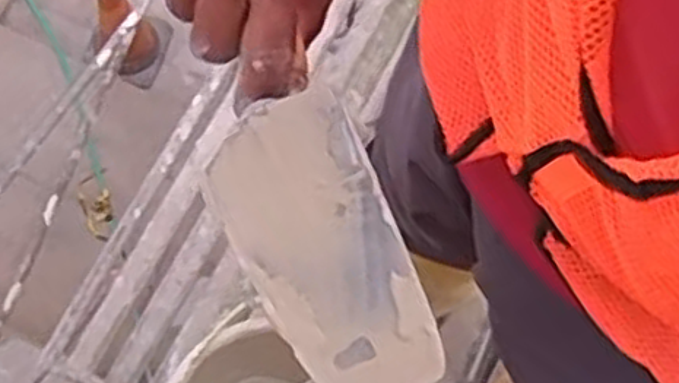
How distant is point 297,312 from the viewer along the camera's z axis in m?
0.434

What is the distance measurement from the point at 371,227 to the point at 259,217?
0.064m

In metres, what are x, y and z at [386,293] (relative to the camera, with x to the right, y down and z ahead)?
(0.020, 0.043, 0.405)

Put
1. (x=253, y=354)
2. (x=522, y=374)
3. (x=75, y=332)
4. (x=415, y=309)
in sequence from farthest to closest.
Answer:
(x=75, y=332) > (x=253, y=354) > (x=522, y=374) > (x=415, y=309)

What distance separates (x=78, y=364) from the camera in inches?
83.65

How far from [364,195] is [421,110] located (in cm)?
25.6

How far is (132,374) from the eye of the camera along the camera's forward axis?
2128mm

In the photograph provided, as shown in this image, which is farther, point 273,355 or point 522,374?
point 273,355

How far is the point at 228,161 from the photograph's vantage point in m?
0.443

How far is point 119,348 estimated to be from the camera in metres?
2.136

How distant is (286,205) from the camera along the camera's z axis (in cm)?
43.1

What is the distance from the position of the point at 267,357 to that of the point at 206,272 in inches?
38.37

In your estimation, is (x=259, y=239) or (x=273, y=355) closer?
(x=259, y=239)

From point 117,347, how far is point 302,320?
1.796 metres

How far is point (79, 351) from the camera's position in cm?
213.3

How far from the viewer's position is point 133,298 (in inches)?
85.28

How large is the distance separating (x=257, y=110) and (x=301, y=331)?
102 mm

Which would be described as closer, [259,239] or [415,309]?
[415,309]

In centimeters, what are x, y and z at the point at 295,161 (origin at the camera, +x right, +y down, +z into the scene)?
(-2.0, -1.3, 42.4)

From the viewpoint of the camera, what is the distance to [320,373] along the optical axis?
43.0 cm

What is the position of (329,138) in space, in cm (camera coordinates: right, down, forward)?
(-0.5, -2.3, 41.1)

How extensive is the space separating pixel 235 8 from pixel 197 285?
1809mm

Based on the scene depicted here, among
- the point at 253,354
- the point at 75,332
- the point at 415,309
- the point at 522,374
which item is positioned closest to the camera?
the point at 415,309
